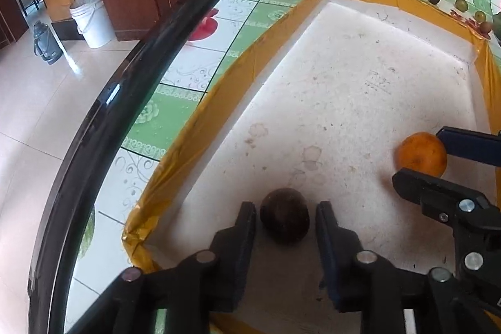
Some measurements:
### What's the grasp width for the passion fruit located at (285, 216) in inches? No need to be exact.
1 inch.

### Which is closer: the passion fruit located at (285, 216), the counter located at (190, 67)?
The passion fruit.

